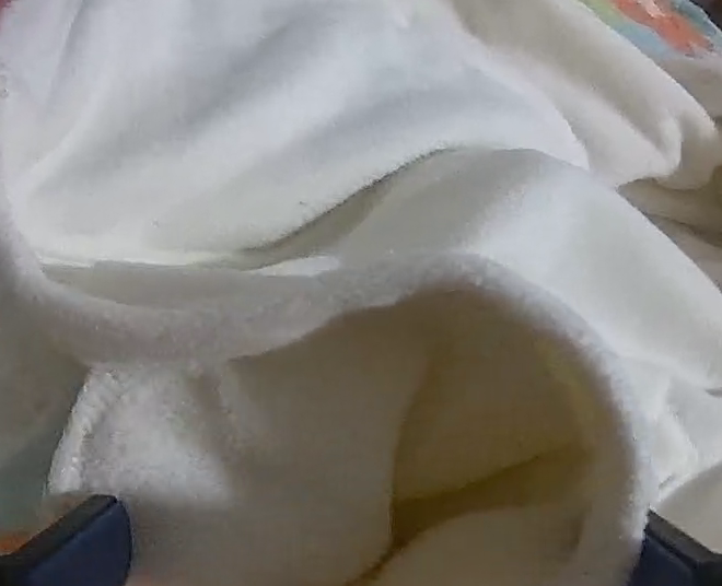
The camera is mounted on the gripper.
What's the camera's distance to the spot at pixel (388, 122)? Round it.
26 cm
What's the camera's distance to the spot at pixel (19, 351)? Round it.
20 cm
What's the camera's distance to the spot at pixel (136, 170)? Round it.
21 cm
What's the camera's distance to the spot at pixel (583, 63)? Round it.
34 cm
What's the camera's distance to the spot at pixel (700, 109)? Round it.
36 cm
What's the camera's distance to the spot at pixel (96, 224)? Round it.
21 cm
